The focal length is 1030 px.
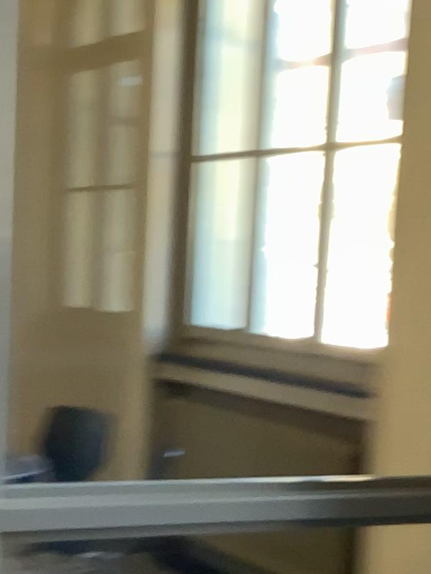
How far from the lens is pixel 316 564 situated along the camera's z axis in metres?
4.69

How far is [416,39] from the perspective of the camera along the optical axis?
2890 mm

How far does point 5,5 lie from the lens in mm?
1425

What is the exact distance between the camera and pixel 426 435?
271cm

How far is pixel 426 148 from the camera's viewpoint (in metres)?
2.85

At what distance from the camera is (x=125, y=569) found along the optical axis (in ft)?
16.0

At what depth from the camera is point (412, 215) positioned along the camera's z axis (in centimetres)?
289

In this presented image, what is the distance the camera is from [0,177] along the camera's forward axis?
1.43 metres

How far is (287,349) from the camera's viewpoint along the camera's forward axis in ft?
15.5
